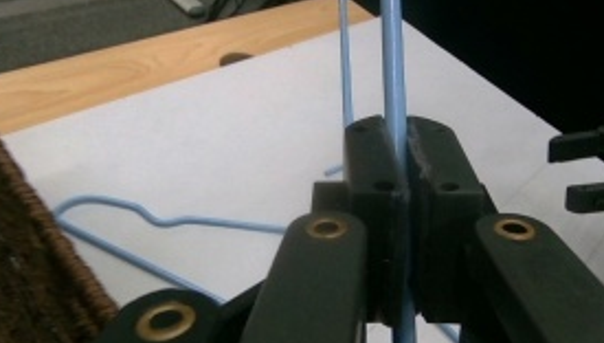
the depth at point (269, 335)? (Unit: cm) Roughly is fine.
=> The depth is 6 cm.
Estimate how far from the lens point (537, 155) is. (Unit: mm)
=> Roughly 513 mm.
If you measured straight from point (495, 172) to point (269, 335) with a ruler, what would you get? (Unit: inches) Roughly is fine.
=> It comes to 18 in.
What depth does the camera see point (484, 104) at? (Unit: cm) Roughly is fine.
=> It's about 56 cm away.
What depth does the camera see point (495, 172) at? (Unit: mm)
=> Maybe 478 mm.
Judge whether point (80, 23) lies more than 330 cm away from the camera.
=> no
